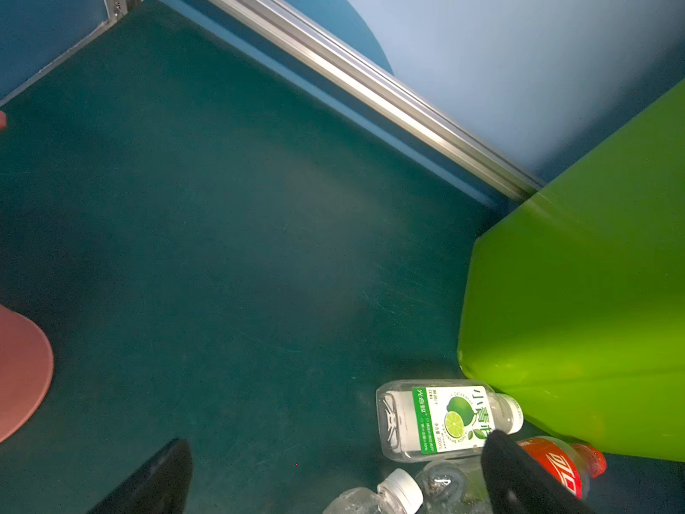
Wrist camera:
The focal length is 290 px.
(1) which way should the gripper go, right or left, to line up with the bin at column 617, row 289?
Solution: Right.
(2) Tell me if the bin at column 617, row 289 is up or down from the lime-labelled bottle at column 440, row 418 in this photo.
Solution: Up.
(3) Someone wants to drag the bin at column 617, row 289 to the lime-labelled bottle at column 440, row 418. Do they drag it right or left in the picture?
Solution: Left.
